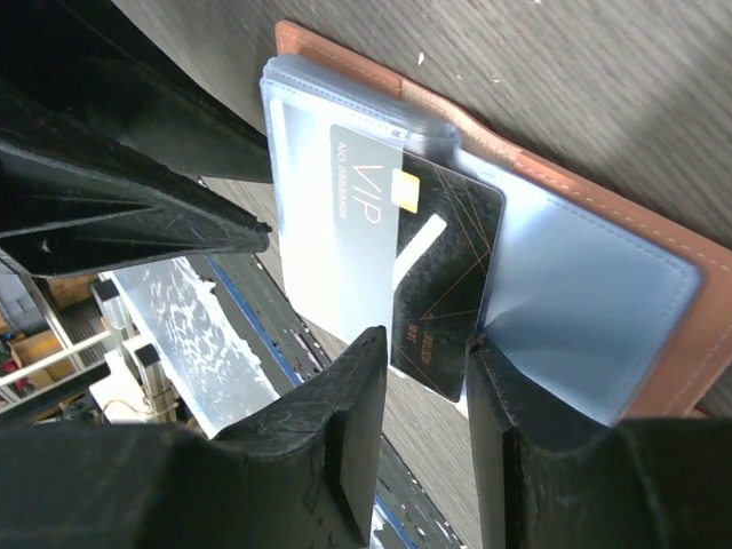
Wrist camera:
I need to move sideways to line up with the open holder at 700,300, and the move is 56 millimetres right.
